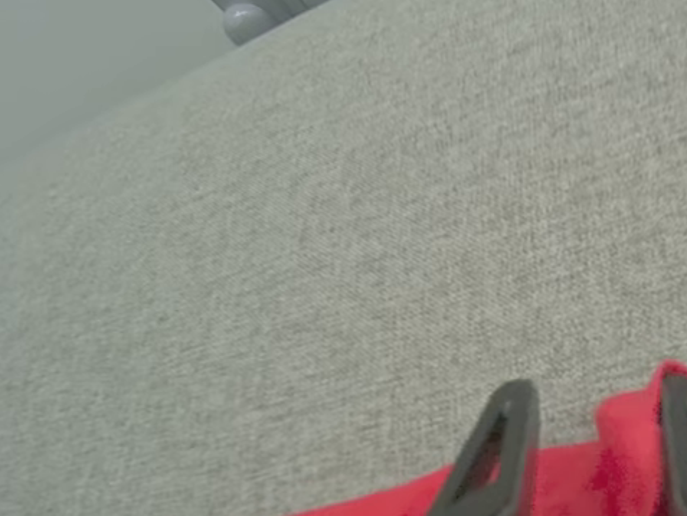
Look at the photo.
In the depth comparison of pixel x=439, y=82 and pixel x=438, y=392, the closer one is pixel x=438, y=392.
Pixel x=192, y=325 appears at a camera distance of 18.8cm.
Measured from the camera, pixel x=552, y=65 is 16.4cm away.
In this image, the depth of pixel x=530, y=196 is roughly 14.6cm.
In the real scene, pixel x=530, y=196 and pixel x=439, y=82 are separated by 5.2cm, point to point.
